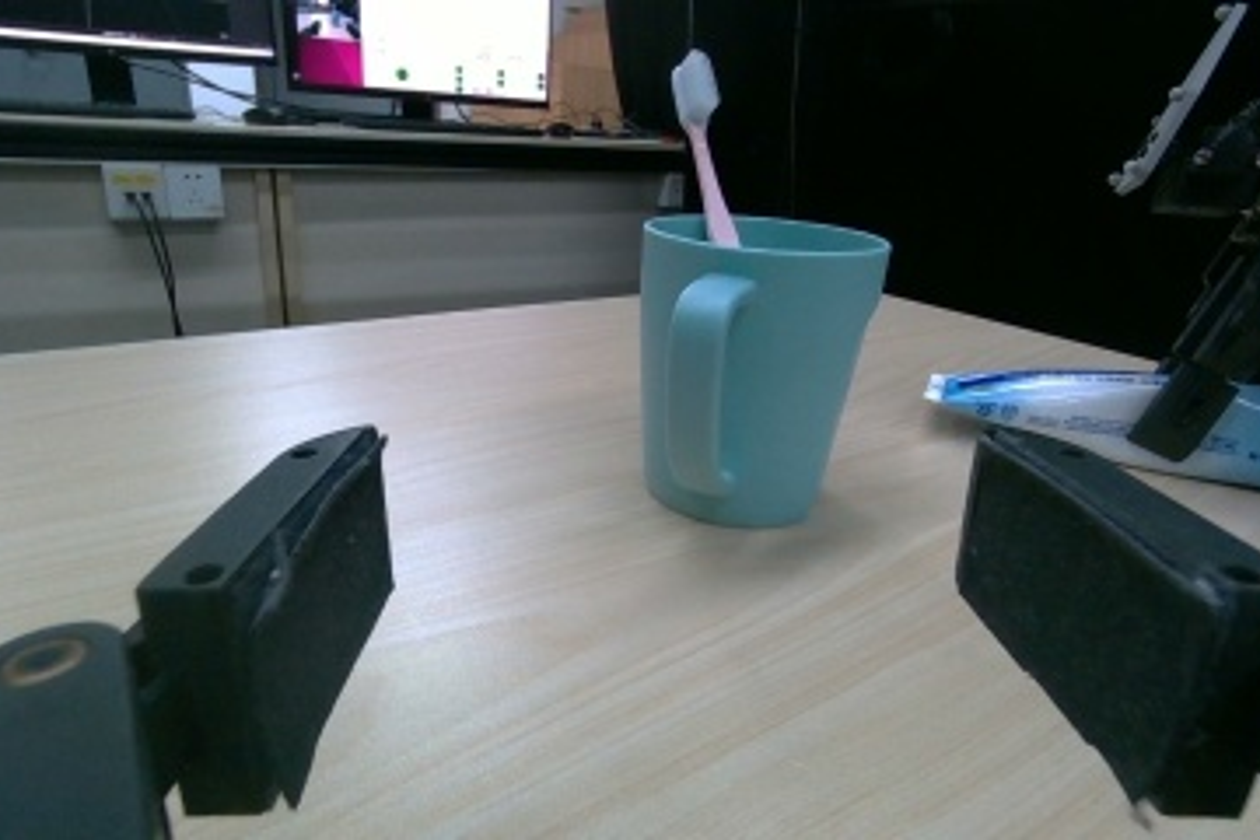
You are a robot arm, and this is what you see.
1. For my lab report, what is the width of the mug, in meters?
roughly 0.072 m
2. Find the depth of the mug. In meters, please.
roughly 0.236 m
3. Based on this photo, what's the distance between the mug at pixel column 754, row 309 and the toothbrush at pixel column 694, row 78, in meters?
roughly 0.127 m
